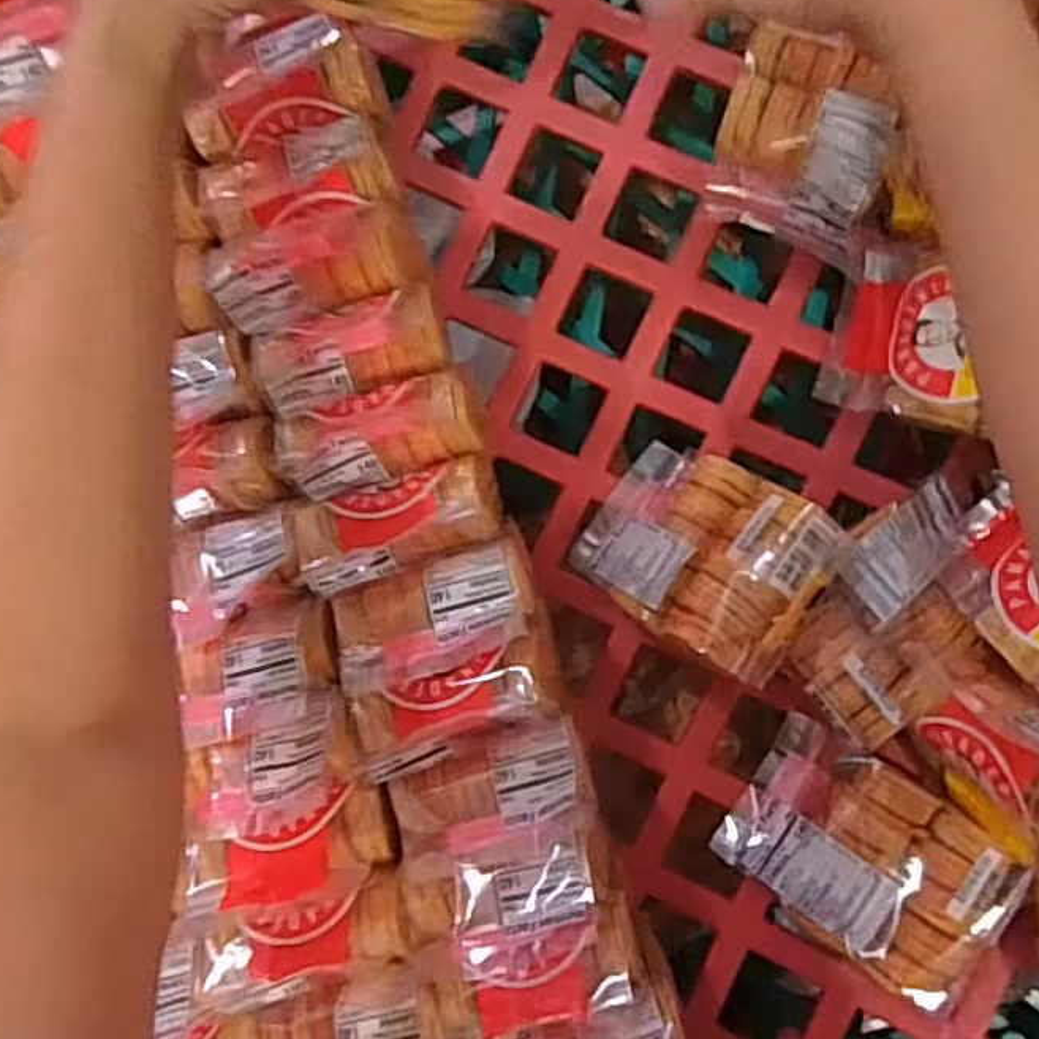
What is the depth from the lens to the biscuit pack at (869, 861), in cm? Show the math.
Opposite edges: (747, 785), (994, 943)
Physical span across the view ≈ 13.8 cm
Apparent span = sqrt((994 - 747)^2 + (943 - 785)^2) = 293 px
Focal length ≈ 950 px
Depth = focal length * physical span / apparent span = 950 * 13.8 / 293 = 44.7 cm
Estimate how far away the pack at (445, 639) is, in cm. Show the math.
Opposite edges: (344, 695), (548, 619)
Physical span across the view ≈ 9.6 cm
Apparent span = sqrt((548 - 344)^2 + (695 - 619)^2) = 218 px
Depth = focal length * physical span / apparent span = 950 * 9.6 / 218 = 41.8 cm
